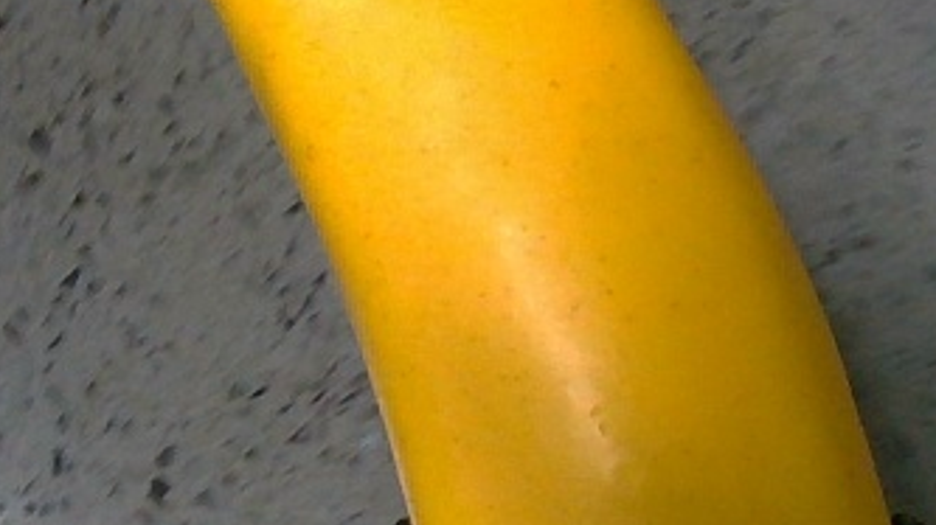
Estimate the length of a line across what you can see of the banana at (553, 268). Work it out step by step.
True span ≈ 3.2 cm
Opposite edges: (356, 326), (772, 205)
Span in the image = sqrt((772 - 356)^2 + (326 - 205)^2) = 433 px
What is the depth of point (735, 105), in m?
0.143
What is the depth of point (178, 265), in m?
0.131
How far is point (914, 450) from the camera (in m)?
0.130
